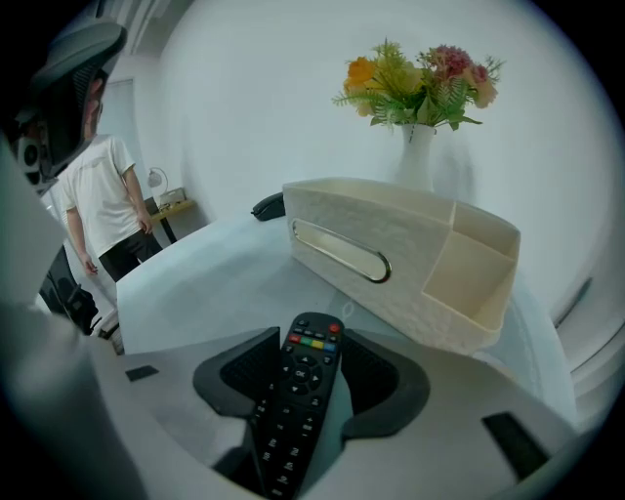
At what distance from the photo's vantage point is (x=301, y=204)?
147 millimetres

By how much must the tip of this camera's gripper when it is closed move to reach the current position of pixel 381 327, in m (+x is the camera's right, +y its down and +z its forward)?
(0.071, 0.016, 0.014)

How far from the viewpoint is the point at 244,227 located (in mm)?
335

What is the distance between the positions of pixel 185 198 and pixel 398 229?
1.816m

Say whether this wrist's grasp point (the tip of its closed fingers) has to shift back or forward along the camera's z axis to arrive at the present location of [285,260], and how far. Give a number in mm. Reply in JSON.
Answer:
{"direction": "forward", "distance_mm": 109}

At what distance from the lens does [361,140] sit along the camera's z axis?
359 mm

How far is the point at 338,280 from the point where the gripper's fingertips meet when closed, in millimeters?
61

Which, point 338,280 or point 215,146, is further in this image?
point 215,146

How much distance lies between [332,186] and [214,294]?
230mm

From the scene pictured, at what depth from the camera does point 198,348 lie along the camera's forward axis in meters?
0.109

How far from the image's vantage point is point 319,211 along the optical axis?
0.429 feet

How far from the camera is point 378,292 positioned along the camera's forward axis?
0.376 feet

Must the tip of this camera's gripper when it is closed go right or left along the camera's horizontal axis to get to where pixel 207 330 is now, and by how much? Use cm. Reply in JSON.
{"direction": "left", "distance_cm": 10.4}

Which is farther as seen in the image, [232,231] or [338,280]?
[232,231]

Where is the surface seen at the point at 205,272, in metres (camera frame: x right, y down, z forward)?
(-0.169, 0.031, 0.203)

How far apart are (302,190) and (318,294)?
111 mm

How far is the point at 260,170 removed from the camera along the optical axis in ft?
1.941

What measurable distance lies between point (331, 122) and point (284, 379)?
0.576m

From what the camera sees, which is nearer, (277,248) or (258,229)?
(277,248)

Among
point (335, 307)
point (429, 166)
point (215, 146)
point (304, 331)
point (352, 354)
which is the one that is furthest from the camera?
point (215, 146)

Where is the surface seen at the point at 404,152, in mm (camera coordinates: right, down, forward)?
(155, -169, 195)

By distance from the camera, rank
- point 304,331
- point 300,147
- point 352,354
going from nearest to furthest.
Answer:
point 352,354
point 304,331
point 300,147

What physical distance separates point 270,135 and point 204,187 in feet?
2.497

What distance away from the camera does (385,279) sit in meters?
0.105

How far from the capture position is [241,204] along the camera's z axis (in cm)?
77.8

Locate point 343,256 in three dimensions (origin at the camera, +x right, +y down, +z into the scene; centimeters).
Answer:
(2.8, 0.3, 13.0)

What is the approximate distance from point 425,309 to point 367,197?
0.163 m
